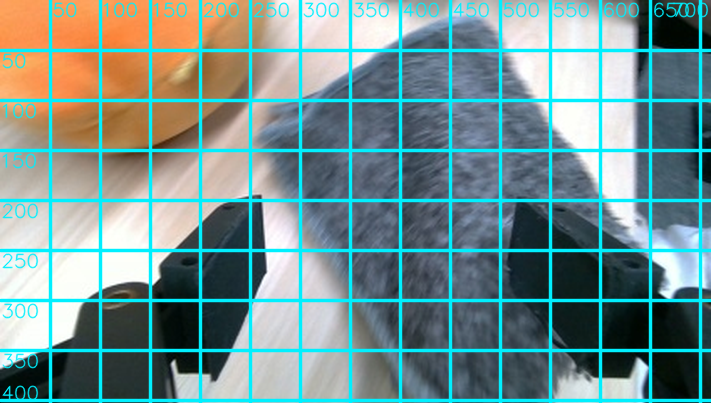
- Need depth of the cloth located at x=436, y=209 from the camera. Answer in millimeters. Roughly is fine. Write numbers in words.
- One hundred fifty-one millimetres.
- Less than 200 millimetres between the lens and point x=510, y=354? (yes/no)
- Yes.
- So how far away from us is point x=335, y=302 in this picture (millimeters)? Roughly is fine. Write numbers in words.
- One hundred forty millimetres.
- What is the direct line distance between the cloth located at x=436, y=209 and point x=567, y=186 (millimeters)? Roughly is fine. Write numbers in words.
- Sixty-six millimetres.
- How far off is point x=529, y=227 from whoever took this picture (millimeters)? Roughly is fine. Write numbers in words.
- Ninety-four millimetres.
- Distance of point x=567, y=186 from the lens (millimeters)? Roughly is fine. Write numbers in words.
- One hundred sixty-six millimetres.
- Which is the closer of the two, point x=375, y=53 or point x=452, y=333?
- Point x=452, y=333.
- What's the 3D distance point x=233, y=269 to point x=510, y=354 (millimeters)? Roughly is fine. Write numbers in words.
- Ninety-one millimetres.
